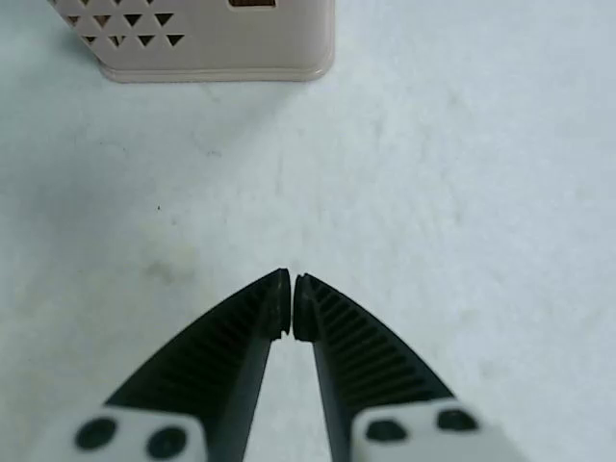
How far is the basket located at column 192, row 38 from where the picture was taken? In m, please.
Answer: Somewhere near 0.227 m.
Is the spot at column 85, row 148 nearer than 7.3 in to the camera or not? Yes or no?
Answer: no
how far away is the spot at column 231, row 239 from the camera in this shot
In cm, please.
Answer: Approximately 23.6 cm.
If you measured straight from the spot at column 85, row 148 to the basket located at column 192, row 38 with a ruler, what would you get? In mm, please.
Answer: They're about 92 mm apart.
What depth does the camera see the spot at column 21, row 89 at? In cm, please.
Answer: 27.0 cm, roughly.
